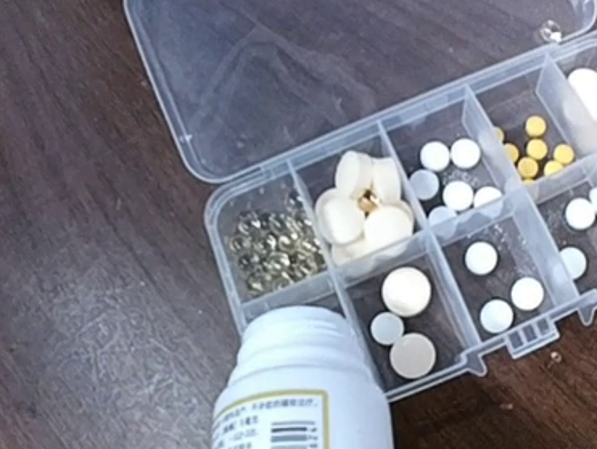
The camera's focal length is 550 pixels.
(1) the depth at the spot at 284,234? Roughly is fine.
Solution: 14 centimeters
(2) What is the Euclidean distance between the spot at 378,393 and the spot at 61,255? Roughly is fine.
Solution: 12 centimeters
(3) How much distance lies between the spot at 8,53 and the spot at 39,301, point to point? Roughly is fine.
Solution: 11 centimeters
(4) How long would a straight line from the spot at 267,98 to the spot at 580,18 be? Roughly is fine.
Solution: 10 centimeters
(5) what depth is the spot at 61,255 at
Roughly is fine.
Solution: 17 centimeters
